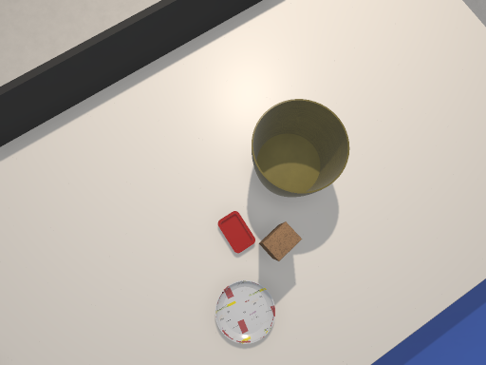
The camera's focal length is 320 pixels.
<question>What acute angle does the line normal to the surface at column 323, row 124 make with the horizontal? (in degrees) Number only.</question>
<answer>5</answer>
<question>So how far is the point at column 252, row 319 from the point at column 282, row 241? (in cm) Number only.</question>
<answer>25.0</answer>
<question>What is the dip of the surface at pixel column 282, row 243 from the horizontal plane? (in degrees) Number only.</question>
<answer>0</answer>
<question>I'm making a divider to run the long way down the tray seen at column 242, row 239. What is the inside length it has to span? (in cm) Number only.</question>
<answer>8.7</answer>
